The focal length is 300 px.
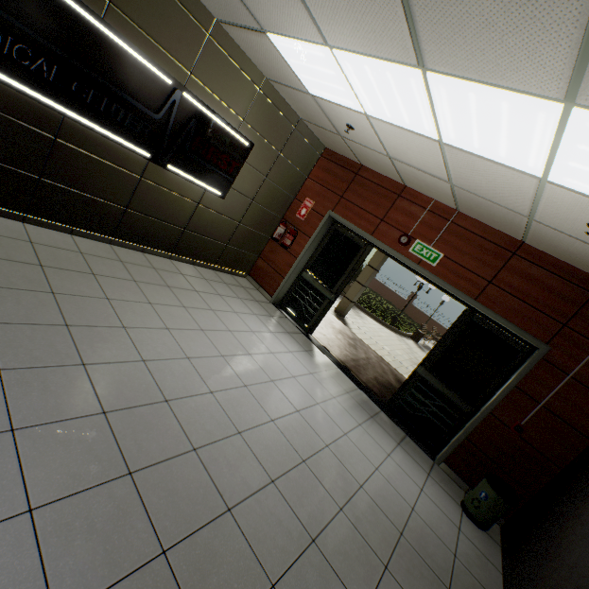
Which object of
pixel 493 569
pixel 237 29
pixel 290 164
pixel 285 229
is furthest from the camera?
pixel 285 229

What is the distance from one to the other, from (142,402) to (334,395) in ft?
9.19

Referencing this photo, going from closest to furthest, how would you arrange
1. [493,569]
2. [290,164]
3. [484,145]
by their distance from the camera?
[484,145] < [493,569] < [290,164]

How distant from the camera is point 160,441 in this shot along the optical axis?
225 cm

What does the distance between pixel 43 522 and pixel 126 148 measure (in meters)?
3.96

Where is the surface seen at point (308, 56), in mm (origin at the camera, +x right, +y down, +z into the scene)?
(148, -2484, 3149)

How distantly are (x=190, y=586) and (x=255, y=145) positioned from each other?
214 inches

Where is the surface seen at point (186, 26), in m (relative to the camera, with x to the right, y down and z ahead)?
(-1.29, -3.20, 3.62)

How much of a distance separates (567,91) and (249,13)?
301 centimetres

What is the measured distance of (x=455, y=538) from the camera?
324 centimetres

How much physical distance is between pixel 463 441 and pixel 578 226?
10.3 ft

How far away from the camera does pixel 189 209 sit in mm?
5063

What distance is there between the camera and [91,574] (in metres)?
1.45

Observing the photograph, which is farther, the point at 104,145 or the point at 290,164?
the point at 290,164

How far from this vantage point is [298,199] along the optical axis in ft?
21.3

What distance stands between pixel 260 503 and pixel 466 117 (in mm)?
3443

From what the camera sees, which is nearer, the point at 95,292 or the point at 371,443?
the point at 95,292

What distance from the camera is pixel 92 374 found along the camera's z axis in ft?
7.88

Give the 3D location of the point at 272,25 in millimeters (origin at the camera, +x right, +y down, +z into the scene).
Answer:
(-218, -2696, 3035)

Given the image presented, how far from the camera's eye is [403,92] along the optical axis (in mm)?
2681

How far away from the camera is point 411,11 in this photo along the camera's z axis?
184 centimetres

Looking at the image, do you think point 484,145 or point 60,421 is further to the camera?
point 484,145

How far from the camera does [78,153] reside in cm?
367
